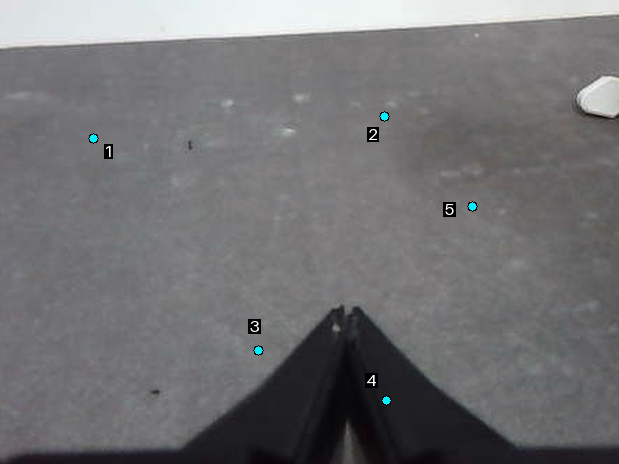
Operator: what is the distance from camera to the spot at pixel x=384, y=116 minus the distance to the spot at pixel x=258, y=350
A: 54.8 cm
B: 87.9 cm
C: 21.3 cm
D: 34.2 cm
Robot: C
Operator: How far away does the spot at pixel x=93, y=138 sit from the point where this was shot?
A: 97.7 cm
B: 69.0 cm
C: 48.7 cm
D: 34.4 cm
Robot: C
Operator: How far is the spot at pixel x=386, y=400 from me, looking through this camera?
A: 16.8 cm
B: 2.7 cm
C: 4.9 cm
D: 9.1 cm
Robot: D
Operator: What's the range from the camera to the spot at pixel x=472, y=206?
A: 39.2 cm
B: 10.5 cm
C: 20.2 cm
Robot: A
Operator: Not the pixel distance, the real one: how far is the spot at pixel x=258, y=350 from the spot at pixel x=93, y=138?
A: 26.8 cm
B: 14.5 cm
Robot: A
